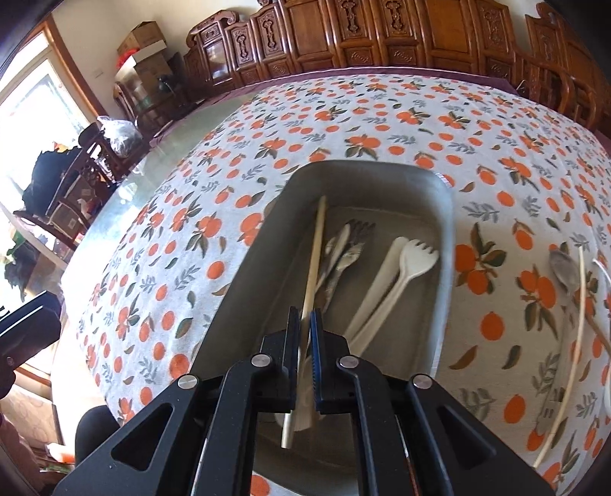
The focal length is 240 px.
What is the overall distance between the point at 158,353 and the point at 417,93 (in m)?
0.56

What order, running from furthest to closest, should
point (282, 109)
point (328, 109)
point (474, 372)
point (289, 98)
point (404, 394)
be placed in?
point (289, 98), point (282, 109), point (328, 109), point (474, 372), point (404, 394)

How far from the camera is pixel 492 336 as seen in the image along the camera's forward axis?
0.12 meters

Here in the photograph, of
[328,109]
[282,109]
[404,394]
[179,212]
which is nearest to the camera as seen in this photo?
[404,394]

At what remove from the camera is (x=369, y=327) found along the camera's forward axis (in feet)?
0.47

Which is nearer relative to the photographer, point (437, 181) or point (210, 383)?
point (210, 383)

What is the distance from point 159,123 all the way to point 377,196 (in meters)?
1.76

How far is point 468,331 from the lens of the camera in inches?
5.03

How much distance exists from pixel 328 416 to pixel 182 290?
187 millimetres

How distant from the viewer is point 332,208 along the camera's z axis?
216mm

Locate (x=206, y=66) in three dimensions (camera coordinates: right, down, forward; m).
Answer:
(-0.705, -1.381, 1.170)

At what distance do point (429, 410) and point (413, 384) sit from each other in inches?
0.55

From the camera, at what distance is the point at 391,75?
0.41 m

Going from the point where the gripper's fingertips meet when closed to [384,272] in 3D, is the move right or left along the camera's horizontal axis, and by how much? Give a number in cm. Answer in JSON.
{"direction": "right", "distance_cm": 5.5}

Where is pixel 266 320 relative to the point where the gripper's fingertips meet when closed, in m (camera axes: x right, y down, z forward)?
(-0.030, 0.012, 0.045)

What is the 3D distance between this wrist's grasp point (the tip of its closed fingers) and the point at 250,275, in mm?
50

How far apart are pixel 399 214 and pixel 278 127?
11.39 inches

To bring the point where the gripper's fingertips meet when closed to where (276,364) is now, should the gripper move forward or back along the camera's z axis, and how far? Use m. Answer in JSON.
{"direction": "back", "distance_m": 0.049}

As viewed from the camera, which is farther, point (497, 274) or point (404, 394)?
point (497, 274)

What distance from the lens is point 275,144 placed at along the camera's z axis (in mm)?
329

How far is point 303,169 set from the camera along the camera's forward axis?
0.18 metres

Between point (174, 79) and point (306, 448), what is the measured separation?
80.29 inches

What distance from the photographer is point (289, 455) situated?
0.380 ft

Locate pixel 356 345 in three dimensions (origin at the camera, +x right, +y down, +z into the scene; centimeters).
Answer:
(3.4, 5.7, 14.1)

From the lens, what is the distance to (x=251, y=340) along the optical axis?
0.16 m

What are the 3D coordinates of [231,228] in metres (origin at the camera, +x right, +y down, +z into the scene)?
(-0.081, -0.032, 0.251)

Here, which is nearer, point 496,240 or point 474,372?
point 474,372
